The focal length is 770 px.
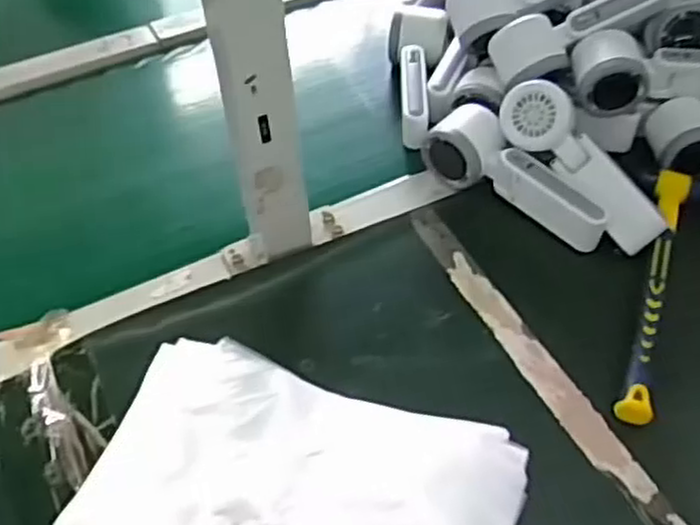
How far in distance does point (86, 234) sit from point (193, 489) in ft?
1.095

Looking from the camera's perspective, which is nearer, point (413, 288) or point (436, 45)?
point (413, 288)

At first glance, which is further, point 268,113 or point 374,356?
point 374,356

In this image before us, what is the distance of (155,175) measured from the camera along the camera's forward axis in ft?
2.299

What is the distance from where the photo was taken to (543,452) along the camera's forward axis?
0.532 meters

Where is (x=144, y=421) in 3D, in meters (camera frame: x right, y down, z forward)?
(-0.122, 0.095, 0.468)

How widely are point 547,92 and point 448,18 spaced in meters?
0.173

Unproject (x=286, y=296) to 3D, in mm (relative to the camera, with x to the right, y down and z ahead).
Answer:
(-47, 25, 584)

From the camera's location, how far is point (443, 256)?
622 millimetres

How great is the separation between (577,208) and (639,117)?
127 millimetres

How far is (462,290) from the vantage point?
606 millimetres

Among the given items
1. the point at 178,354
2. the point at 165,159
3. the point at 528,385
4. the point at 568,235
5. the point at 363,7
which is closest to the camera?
the point at 178,354

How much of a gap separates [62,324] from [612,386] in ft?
1.332

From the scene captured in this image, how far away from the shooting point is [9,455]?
53.1 cm

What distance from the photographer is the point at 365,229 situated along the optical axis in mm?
640

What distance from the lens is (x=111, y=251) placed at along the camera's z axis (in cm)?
69.7

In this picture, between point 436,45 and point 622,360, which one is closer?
point 622,360

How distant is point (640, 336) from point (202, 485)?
0.320 meters

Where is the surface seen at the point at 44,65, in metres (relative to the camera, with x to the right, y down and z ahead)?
(-0.308, -0.199, 0.792)

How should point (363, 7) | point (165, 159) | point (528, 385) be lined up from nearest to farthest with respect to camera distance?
point (528, 385)
point (165, 159)
point (363, 7)

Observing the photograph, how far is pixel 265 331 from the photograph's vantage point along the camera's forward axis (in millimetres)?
565

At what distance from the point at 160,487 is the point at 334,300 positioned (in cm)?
20.2

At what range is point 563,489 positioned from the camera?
523 mm
